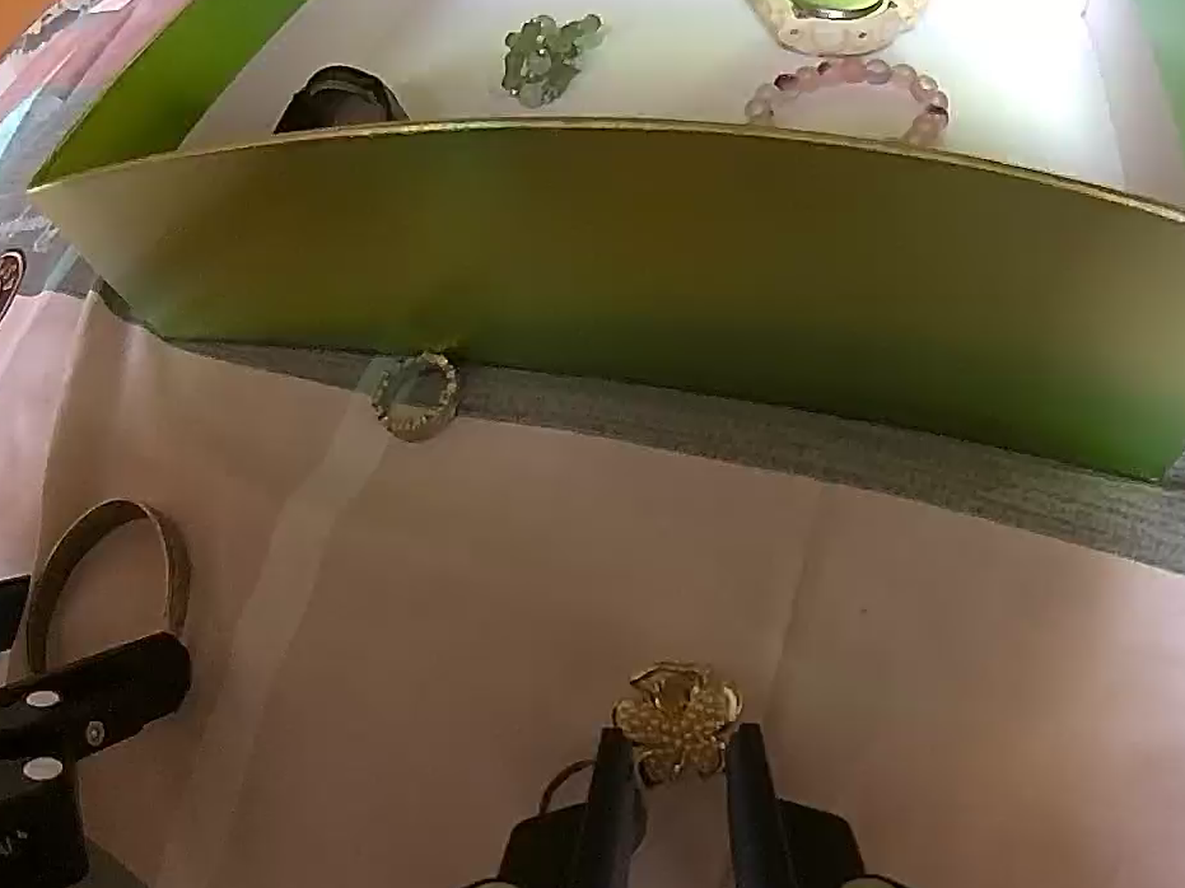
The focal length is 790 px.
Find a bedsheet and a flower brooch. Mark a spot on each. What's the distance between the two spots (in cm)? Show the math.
Bedsheet: pixel (1013, 690), depth ≈ 13.5 cm
Flower brooch: pixel (676, 724), depth ≈ 13.4 cm
Difference in the image plane ≈ 6.3 cm
Depth difference = 13.5 - 13.4 = 0.1 cm
Distance = √(difference in the image plane² + depth difference²) = √(6.3² + 0.1²) = 6.3 cm
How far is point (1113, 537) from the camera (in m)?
0.141
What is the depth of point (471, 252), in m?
0.135
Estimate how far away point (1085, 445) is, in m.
0.141
